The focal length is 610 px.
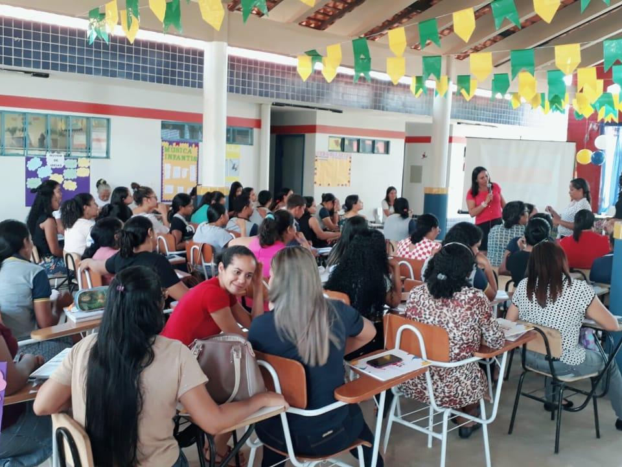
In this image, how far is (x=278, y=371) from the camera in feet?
7.82

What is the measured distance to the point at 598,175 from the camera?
13469 millimetres

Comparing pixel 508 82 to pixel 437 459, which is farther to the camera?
pixel 508 82

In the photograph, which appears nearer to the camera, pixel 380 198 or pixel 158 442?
pixel 158 442

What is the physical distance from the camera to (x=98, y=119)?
901cm

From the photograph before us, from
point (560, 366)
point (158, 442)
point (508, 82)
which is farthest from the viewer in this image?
point (508, 82)

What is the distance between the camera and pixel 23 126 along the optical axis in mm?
8352

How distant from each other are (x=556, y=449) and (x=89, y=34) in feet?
20.3

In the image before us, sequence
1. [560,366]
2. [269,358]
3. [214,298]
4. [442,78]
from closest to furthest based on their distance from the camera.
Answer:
1. [269,358]
2. [214,298]
3. [560,366]
4. [442,78]

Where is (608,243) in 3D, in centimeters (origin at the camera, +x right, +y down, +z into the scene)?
(248, 8, 509)

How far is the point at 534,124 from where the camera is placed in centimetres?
1440

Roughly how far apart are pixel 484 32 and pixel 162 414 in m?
9.20

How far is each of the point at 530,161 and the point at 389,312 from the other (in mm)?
8636

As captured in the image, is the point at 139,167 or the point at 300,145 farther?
the point at 300,145

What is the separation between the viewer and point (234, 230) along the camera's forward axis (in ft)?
20.7

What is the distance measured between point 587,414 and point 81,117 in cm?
761

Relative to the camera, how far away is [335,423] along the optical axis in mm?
2463

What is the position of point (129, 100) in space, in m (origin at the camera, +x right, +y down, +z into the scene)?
(-2.77, -2.02, 9.29)

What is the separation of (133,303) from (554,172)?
1101 cm

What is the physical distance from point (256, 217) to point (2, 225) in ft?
13.5

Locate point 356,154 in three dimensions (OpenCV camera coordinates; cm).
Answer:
(96, -169, 1298)

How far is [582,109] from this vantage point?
1037 cm

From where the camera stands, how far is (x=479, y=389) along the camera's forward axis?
316 cm
